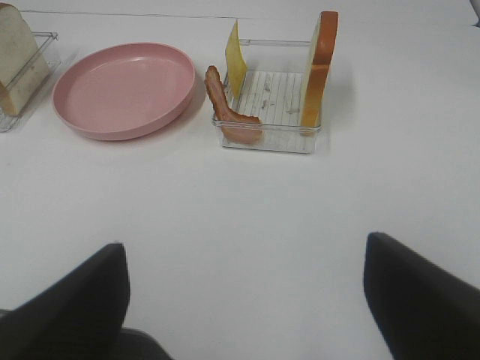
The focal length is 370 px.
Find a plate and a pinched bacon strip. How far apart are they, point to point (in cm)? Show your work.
Plate: pixel (125, 90), depth ≈ 57.2 cm
Pinched bacon strip: pixel (249, 136), depth ≈ 46.6 cm
Difference across the image ≈ 20.1 cm
Depth difference = 57.2 - 46.6 = 10.6 cm
Total distance = √(difference across the image² + depth difference²) = √(20.1² + 10.6²) = 22.7 cm
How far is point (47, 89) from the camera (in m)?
0.593
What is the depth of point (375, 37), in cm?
63.8
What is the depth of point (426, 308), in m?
0.086
